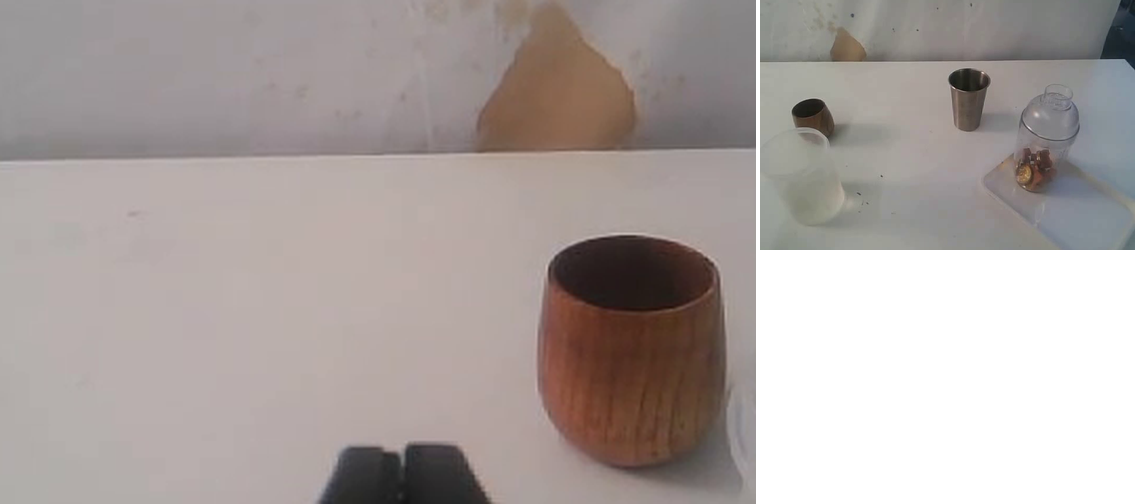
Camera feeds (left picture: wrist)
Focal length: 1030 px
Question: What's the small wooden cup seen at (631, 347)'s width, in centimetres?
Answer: 7.1 cm

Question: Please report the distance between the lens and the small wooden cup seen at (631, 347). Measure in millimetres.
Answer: 381 mm

